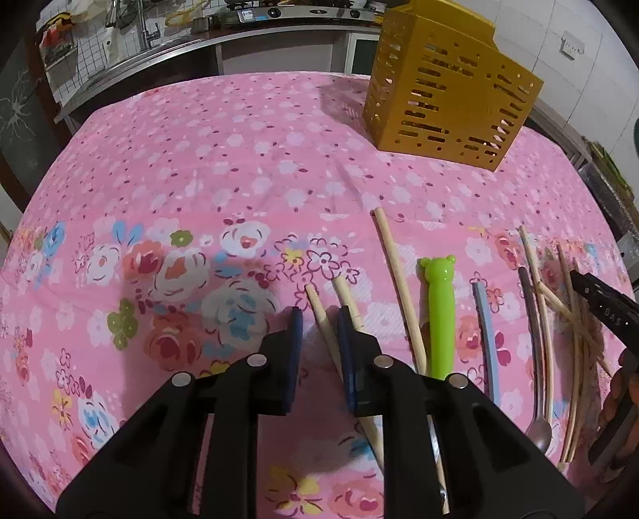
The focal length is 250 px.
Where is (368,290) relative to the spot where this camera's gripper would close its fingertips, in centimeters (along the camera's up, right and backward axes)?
(1.4, 2.8, -0.6)

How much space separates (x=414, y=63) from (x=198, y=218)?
192 millimetres

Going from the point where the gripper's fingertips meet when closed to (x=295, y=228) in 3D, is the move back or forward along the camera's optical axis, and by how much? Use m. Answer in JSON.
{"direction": "forward", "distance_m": 0.022}

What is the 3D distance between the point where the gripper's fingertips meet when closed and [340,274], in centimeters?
2.8

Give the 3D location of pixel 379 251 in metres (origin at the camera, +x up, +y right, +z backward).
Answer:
(0.002, 0.037, -0.150)

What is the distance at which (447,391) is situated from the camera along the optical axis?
0.061 meters

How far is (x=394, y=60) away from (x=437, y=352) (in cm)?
20.9

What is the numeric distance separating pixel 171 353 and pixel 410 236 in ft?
0.536

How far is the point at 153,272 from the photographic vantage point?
0.128 m

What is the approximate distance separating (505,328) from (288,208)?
0.172 meters

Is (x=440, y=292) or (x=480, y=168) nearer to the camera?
(x=440, y=292)

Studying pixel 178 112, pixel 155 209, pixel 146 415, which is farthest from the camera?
pixel 178 112

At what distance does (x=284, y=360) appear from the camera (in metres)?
0.081

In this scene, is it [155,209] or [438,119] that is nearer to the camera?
[155,209]

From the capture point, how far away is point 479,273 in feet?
0.488

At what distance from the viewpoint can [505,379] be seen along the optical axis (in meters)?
0.111

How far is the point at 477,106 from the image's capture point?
0.512 feet

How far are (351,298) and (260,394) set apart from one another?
78mm

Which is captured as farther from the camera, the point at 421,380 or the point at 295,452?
the point at 295,452

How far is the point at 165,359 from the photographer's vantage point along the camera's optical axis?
10.5 centimetres

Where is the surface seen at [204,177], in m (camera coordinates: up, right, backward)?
(0.059, -0.089, -0.170)

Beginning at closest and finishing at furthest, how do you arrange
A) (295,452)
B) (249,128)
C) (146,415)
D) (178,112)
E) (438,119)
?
(146,415)
(295,452)
(438,119)
(249,128)
(178,112)

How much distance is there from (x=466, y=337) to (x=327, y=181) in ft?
0.470

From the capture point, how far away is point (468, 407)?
0.052m

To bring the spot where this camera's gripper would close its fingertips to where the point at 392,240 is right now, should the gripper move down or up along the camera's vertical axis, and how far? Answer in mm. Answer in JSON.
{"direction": "up", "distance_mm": 44}

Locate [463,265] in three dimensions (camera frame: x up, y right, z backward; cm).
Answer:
(-0.7, 10.1, -15.1)

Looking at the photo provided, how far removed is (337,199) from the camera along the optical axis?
0.168m
